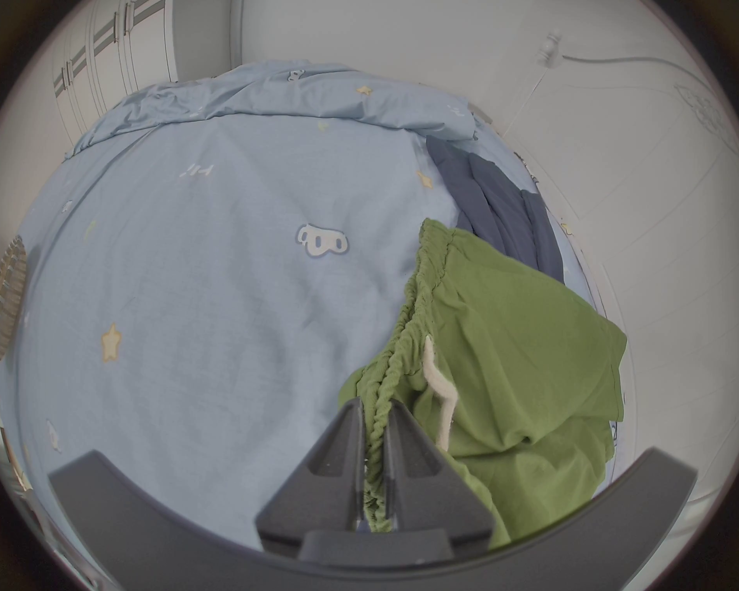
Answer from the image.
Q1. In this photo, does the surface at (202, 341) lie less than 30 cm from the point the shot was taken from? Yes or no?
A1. yes

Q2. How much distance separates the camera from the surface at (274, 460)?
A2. The camera is 10.7 cm from the surface at (274, 460).

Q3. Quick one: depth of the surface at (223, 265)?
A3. About 15.6 cm.

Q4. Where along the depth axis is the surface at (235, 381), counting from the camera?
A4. 12.3 cm, roughly.

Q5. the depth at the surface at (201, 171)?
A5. It's roughly 19.8 cm from the lens.

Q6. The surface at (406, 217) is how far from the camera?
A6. About 22.5 cm.

